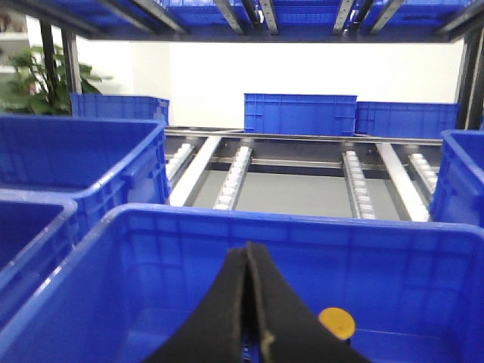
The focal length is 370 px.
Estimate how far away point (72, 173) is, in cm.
84.4
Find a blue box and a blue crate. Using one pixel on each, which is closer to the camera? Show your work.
Blue box: pixel (103, 164), depth: about 82.3 cm
Blue crate: pixel (271, 113), depth: about 148.9 cm
Depths: 82.3 < 148.9
Closer: blue box
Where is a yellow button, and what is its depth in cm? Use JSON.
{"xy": [336, 319], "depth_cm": 40.1}
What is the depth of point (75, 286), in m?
0.364
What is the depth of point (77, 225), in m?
0.469
